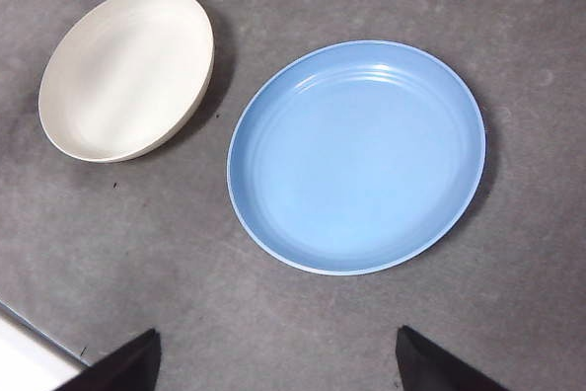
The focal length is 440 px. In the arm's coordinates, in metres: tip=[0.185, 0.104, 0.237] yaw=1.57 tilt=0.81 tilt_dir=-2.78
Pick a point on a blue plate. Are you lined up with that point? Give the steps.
Blue plate: at (356, 152)
Where the gripper would land if it went straight down: (383, 386)
Offset right in the picture ≈ -0.006 m
Offset up in the picture ≈ 0.184 m
Picture right, in the arm's axes = (cos(yaw), sin(yaw)) = (cos(1.57), sin(1.57)) = (0.001, 1.000)
Picture up, in the arm's axes = (-sin(yaw), cos(yaw)) = (-1.000, 0.001)
Move = offset right × picture right + offset up × picture up = -0.006 × (0.001, 1.000) + 0.184 × (-1.000, 0.001) = (-0.184, -0.006) m
Target = tip + move = (0.185, 0.104) + (-0.184, -0.006) = (0.001, 0.098) m
Length of the move = √((-0.184)² + (-0.006)²) = 0.184 m
Lined up (within 0.02 m)? 0.184 ≥ 0.02, so no
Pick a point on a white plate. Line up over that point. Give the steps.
White plate: at (126, 76)
Where the gripper would land if it went straight down: (383, 386)
Offset right in the picture ≈ -0.240 m
Offset up in the picture ≈ 0.311 m
Picture right, in the arm's axes = (cos(yaw), sin(yaw)) = (cos(1.57), sin(1.57)) = (0.001, 1.000)
Picture up, in the arm's axes = (-sin(yaw), cos(yaw)) = (-1.000, 0.001)
Move = offset right × picture right + offset up × picture up = -0.240 × (0.001, 1.000) + 0.311 × (-1.000, 0.001) = (-0.311, -0.240) m
Target = tip + move = (0.185, 0.104) + (-0.311, -0.240) = (-0.126, -0.136) m
Length of the move = √((-0.311)² + (-0.240)²) = 0.393 m
Already lined up (within 0.02 m)? 0.393 ≥ 0.02, so no
